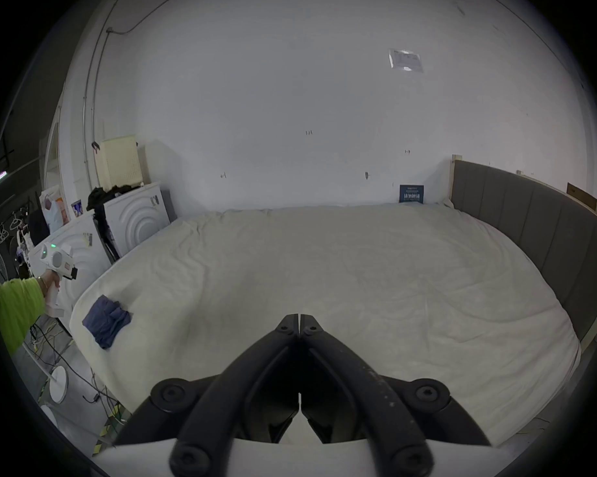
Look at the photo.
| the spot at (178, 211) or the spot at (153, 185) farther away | spot at (178, 211) |
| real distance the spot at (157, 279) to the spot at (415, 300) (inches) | 33 |
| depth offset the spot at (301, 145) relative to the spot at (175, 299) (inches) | 23 |
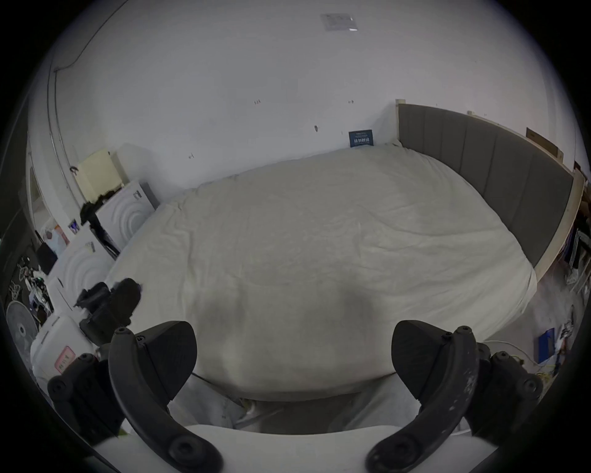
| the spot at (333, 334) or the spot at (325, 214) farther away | spot at (325, 214) |
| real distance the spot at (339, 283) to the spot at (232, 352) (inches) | 11 |
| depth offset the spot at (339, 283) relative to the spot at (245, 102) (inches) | -21 |
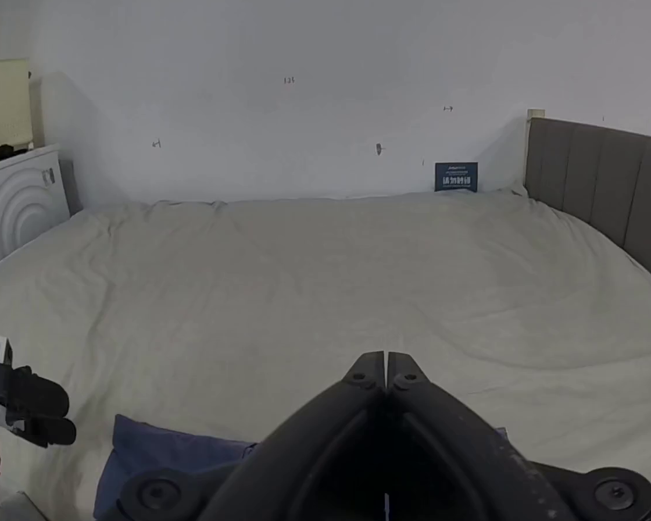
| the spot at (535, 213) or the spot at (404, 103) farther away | spot at (404, 103) |
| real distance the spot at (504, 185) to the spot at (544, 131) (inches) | 13 |
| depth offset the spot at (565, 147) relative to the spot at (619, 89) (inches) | -6 |
